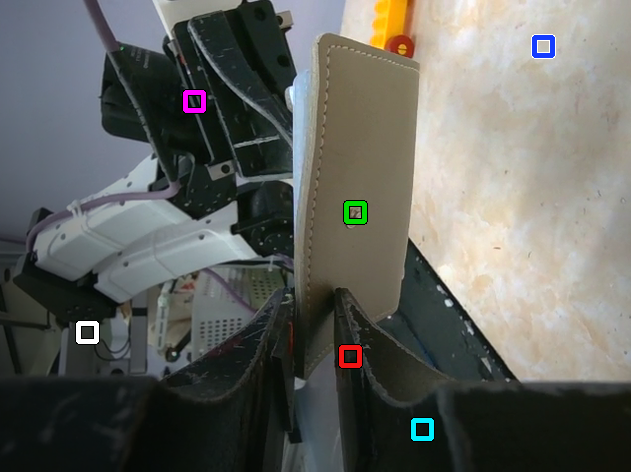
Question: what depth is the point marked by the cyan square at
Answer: 34 millimeters, roughly.

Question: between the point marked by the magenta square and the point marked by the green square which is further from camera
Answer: Probably the point marked by the magenta square.

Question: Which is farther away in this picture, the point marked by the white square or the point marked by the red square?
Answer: The point marked by the white square is the farther one.

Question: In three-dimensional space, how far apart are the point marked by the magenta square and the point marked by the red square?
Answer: Somewhere around 232 millimeters.

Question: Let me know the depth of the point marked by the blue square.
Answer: Its depth is about 262 millimeters.

